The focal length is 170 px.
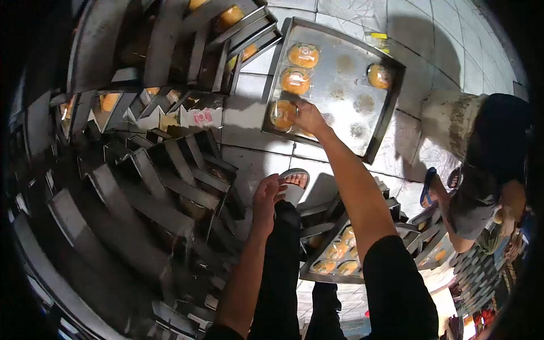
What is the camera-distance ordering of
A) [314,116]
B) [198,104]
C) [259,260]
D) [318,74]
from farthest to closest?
1. [198,104]
2. [318,74]
3. [314,116]
4. [259,260]

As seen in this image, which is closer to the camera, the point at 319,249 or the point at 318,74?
the point at 318,74

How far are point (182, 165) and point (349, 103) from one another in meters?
0.621

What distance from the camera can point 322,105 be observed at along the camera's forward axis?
59.2 centimetres

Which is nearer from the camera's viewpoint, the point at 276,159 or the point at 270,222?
the point at 270,222

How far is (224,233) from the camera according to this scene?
60.3 centimetres

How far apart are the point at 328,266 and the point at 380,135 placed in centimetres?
62.7

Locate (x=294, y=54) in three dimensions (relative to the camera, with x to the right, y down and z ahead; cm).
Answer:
(7.6, -37.9, 47.2)

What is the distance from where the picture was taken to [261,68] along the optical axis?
69.7 centimetres

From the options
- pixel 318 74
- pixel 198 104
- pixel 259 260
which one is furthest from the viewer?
pixel 198 104

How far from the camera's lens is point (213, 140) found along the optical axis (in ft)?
2.228

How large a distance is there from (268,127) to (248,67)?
0.325 meters

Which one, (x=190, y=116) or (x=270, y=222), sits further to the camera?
(x=190, y=116)

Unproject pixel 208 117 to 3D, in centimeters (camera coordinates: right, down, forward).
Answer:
(-25.9, -22.1, 65.7)

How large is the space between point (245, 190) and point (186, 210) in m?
0.372

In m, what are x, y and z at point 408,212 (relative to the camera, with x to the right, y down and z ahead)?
(0.783, 0.235, 0.740)

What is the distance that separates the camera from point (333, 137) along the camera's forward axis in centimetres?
40.4

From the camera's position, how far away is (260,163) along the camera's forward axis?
0.729 metres

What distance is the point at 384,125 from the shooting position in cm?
55.9

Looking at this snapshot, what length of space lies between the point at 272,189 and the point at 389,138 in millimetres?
567

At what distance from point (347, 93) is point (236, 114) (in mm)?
433

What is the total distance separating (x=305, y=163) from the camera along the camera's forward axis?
716mm

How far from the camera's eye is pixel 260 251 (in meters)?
0.382
